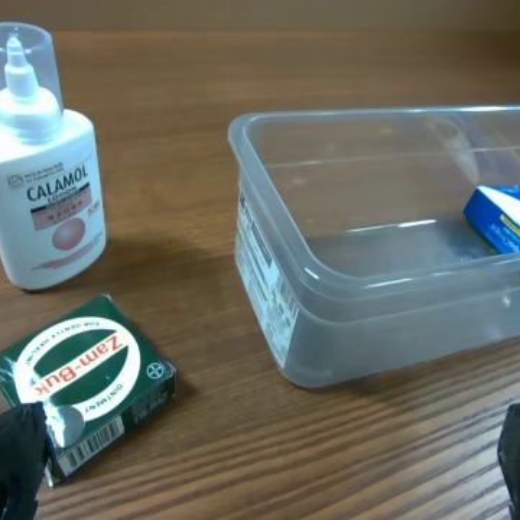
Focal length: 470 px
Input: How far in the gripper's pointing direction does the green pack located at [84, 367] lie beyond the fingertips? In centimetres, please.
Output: 10.1
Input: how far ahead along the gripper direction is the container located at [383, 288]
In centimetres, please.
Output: 9.3
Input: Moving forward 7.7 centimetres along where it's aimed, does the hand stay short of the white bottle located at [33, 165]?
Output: Yes.
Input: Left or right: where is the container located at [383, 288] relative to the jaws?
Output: right
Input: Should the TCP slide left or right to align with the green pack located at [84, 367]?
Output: left
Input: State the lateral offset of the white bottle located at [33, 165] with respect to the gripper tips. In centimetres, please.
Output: left by 11.3
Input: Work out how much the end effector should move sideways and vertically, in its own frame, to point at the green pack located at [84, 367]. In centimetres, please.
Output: left by 8.9 and down by 6.6
